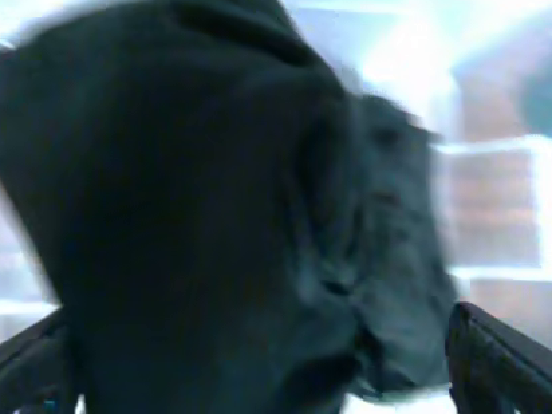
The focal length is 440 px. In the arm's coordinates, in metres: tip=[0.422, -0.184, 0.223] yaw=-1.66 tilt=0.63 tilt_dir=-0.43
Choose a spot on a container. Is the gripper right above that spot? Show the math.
Container: pixel (480, 38)
Where the gripper would land: (182, 260)
Error right in the picture: about 0.199 m
Error up in the picture: about 0.158 m
Picture right, in the arm's axes = (cos(yaw), sin(yaw)) = (cos(-1.66), sin(-1.66)) = (-0.089, -0.996)
Picture up, in the arm's axes = (-sin(yaw), cos(yaw)) = (0.996, -0.089)
Move = error right * picture right + error up * picture up = 0.199 * (-0.089, -0.996) + 0.158 * (0.996, -0.089) = (0.140, -0.212) m
Goal = tip + move = (0.422, -0.184) + (0.140, -0.212) = (0.562, -0.396) m
Length of the move = sqrt(0.140^2 + (-0.212)^2) = 0.254 m
Lined up (within 0.02 m)? 0.254 >= 0.02, so no
